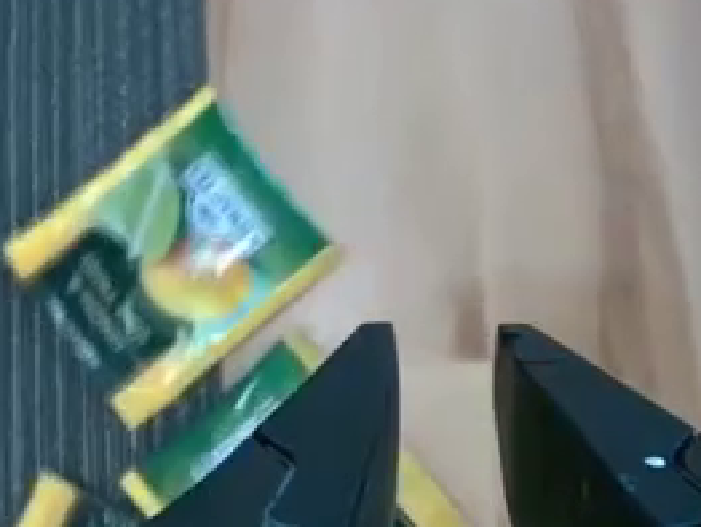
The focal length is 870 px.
(1) is the yellow-green tea sachet seen at (177, 250) thinner than 100 mm across
Solution: yes
